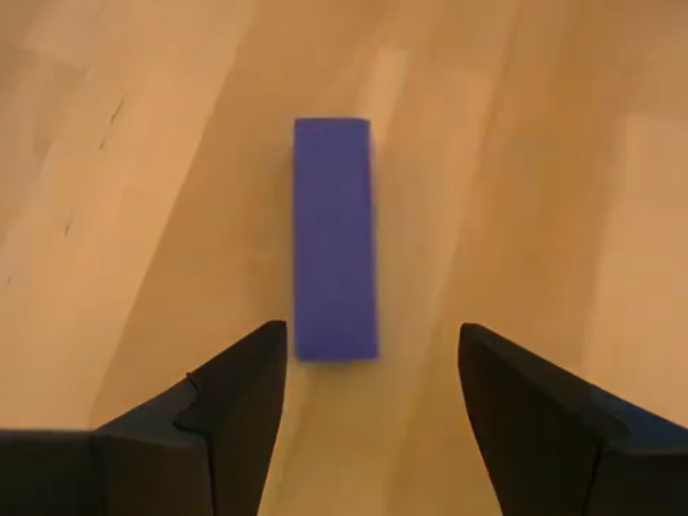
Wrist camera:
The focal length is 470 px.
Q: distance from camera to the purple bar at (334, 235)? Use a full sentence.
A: The camera sees the purple bar at (334, 235) at a depth of 13.7 centimetres.
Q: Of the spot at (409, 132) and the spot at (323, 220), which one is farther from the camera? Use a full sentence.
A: From the camera's viewpoint, the farther of the spot at (323, 220) and the spot at (409, 132) is the spot at (409, 132).
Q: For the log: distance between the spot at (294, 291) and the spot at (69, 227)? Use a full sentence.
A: Taking depth into account, the spot at (294, 291) and the spot at (69, 227) are 7.8 centimetres apart.
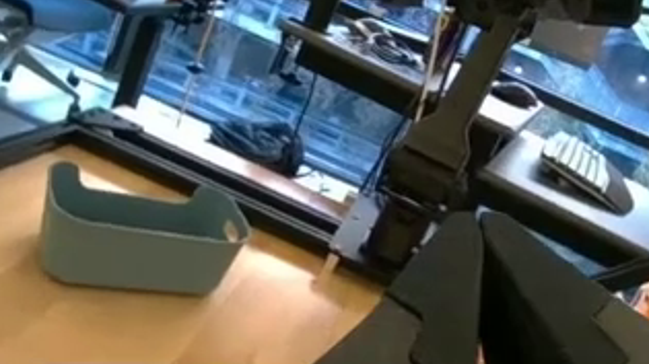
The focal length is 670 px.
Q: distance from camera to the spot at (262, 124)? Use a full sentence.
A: The camera sees the spot at (262, 124) at a depth of 340.6 centimetres.
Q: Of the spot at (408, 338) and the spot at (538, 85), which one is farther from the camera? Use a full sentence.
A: From the camera's viewpoint, the farther of the spot at (538, 85) and the spot at (408, 338) is the spot at (538, 85).
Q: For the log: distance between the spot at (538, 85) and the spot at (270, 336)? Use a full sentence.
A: Taking depth into account, the spot at (538, 85) and the spot at (270, 336) are 307.8 centimetres apart.
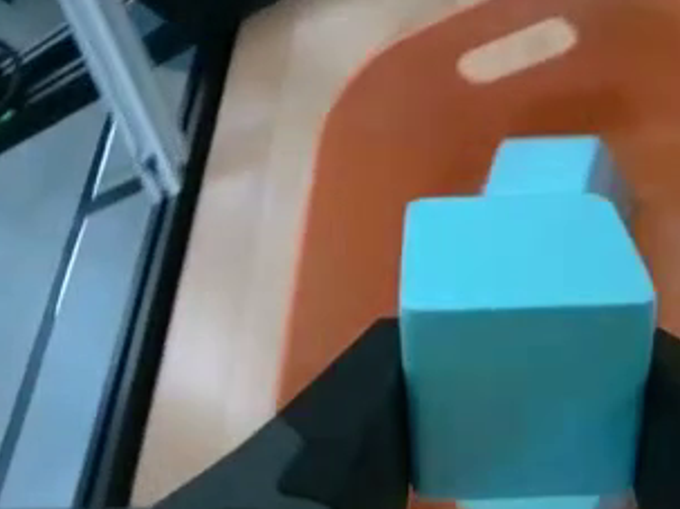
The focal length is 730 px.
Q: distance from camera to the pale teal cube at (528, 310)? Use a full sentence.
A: The camera sees the pale teal cube at (528, 310) at a depth of 8.0 centimetres.
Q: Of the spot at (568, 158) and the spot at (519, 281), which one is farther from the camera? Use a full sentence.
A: From the camera's viewpoint, the farther of the spot at (519, 281) and the spot at (568, 158) is the spot at (568, 158).
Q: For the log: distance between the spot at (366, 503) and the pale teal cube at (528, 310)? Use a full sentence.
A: Taking depth into account, the spot at (366, 503) and the pale teal cube at (528, 310) are 2.7 centimetres apart.
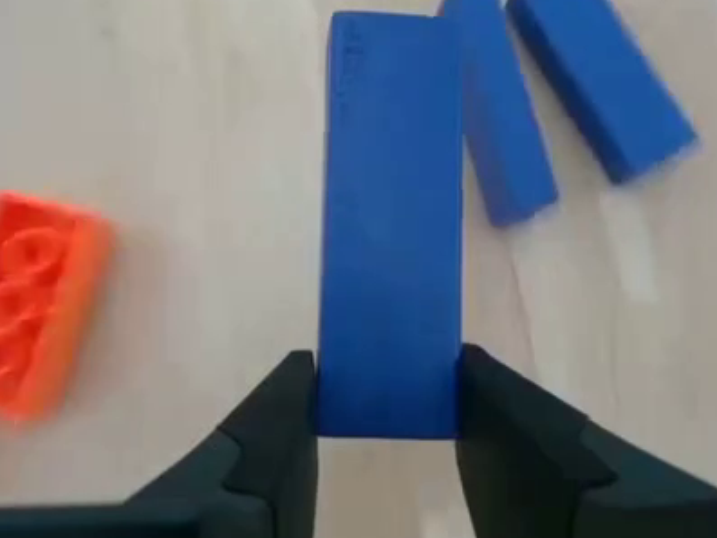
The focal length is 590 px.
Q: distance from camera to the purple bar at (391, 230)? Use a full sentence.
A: The camera sees the purple bar at (391, 230) at a depth of 10.1 centimetres.
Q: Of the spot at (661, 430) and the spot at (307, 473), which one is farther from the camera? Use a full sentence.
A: From the camera's viewpoint, the farther of the spot at (307, 473) and the spot at (661, 430) is the spot at (661, 430).
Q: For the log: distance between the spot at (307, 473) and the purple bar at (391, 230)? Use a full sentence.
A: Taking depth into account, the spot at (307, 473) and the purple bar at (391, 230) are 4.2 centimetres apart.
